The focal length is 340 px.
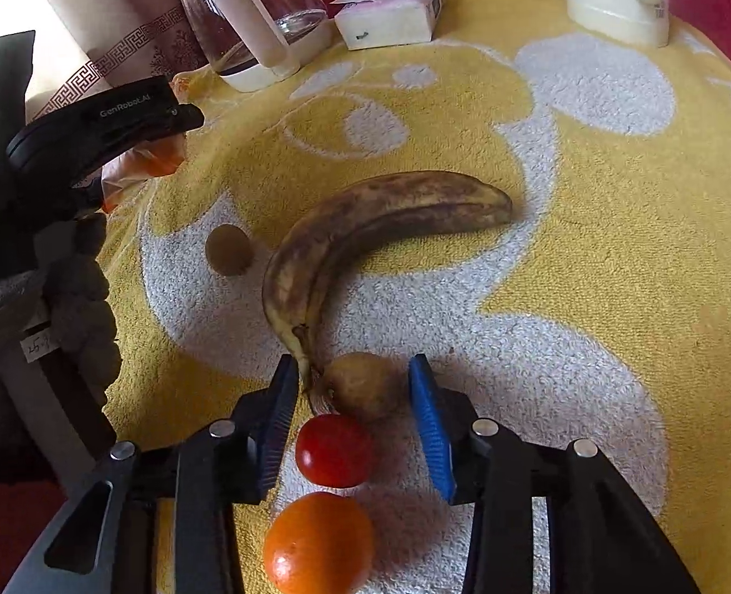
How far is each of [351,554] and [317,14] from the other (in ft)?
1.455

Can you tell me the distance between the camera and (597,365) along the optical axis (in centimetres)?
10.5

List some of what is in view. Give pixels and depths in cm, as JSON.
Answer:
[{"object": "red tomato", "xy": [335, 451], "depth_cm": 10.0}, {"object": "spotted banana", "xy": [371, 232], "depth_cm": 14.5}, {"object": "bare orange", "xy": [318, 548], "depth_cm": 7.9}, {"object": "small brownish fruit", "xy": [363, 384], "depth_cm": 11.1}, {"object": "small round brown fruit", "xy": [228, 250], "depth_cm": 17.2}]

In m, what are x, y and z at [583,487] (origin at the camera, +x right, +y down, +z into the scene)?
(0.049, 0.043, 0.056)

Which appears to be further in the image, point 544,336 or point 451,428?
point 544,336

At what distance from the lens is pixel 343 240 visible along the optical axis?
0.145 m

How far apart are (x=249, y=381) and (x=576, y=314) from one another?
144 millimetres

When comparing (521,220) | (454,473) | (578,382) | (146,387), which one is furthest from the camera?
(146,387)

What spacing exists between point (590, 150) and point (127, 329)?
313 mm

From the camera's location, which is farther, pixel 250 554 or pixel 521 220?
pixel 521 220

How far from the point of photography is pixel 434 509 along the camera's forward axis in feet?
0.331

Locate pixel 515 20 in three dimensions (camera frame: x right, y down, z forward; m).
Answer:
(0.156, -0.272, 0.233)

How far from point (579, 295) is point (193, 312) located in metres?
0.197

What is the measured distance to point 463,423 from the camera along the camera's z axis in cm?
8.2

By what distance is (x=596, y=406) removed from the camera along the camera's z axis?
9.8cm

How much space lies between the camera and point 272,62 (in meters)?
0.256

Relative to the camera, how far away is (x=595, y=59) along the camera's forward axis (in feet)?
0.571

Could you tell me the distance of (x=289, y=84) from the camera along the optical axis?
28.8cm
